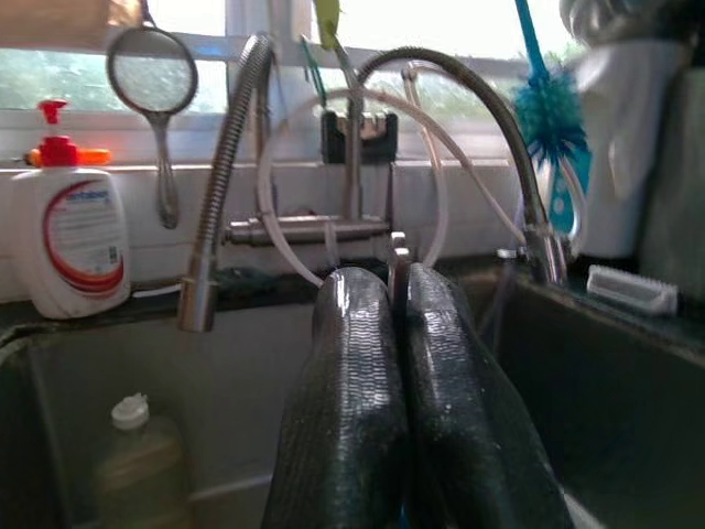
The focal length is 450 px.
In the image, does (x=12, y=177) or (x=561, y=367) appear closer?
(x=12, y=177)

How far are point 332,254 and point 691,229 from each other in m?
0.355

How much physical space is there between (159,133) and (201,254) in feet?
0.713

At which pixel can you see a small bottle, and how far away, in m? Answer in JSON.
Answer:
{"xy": [138, 468], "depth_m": 0.381}

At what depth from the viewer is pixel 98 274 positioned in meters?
0.402

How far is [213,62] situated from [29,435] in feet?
1.289

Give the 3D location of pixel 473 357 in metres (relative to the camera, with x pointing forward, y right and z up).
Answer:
(0.066, 0.018, -0.014)

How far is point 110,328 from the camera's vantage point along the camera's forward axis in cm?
40.4

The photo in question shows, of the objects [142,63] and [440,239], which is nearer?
[142,63]

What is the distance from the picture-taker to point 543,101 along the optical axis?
38.6 centimetres

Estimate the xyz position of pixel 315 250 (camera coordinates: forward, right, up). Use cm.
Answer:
(47.8, -4.1, 1.6)

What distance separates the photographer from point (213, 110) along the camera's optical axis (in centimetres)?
49.5

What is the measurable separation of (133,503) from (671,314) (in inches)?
20.55

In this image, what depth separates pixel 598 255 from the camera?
505 mm

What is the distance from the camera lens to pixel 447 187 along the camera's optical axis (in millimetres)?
562

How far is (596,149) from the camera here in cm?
48.5

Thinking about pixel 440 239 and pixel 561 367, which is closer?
pixel 561 367

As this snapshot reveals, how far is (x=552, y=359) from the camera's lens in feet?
1.599
